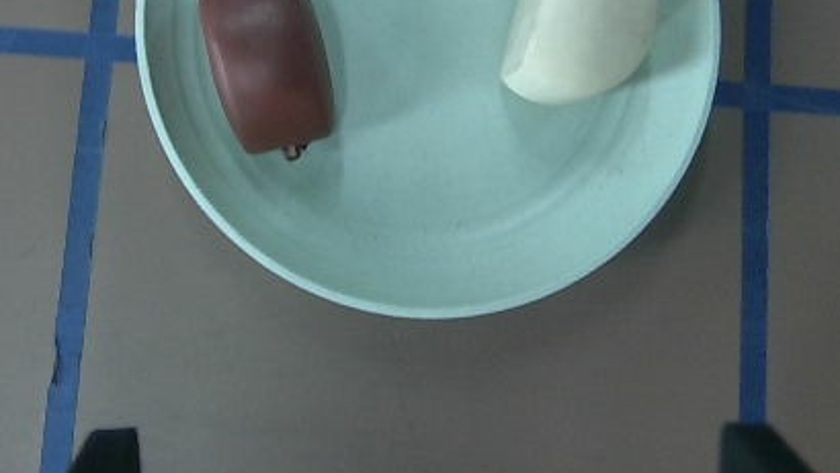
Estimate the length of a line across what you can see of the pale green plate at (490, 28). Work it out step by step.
True size ≈ 19.7 cm
Edges: (136, 28), (718, 28)
Size in pixels = 718 - 136 = 582 px
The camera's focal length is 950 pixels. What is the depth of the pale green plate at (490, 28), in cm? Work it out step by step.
Distance = focal length · true size / size in pixels = 950 · 19.7 / 582 = 32.2 cm
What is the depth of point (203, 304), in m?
0.333
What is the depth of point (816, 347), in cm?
33.8
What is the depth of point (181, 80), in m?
0.328
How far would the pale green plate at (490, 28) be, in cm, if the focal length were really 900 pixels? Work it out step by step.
Distance = focal length · true size / size in pixels = 900 · 19.7 / 582 = 30.5 cm
